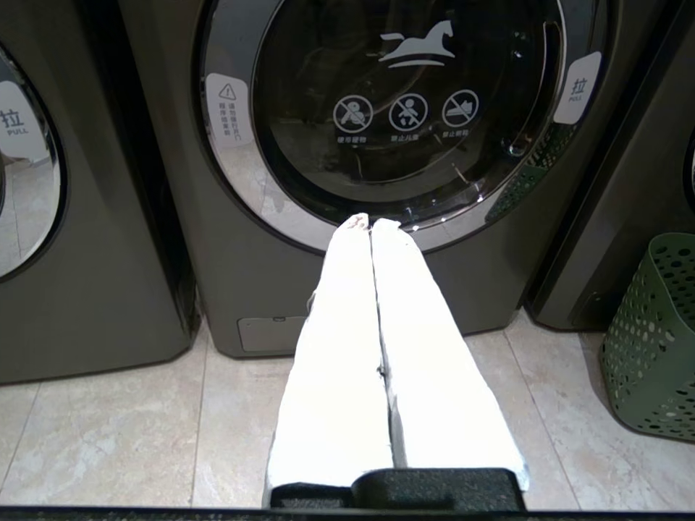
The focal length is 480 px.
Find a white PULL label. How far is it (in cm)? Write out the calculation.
Position in the image: (227, 89)
Opposite edges: (224, 75), (232, 147)
Span in the image = √((232 - 224)² + (147 - 75)²) = 72 px
Real span ≈ 9.1 cm
Depth = focal length · real span / span in the image = 480 · 9.1 / 72 = 60.7 cm
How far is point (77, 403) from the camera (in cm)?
93.9
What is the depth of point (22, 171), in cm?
62.4
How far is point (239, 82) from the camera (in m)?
0.575
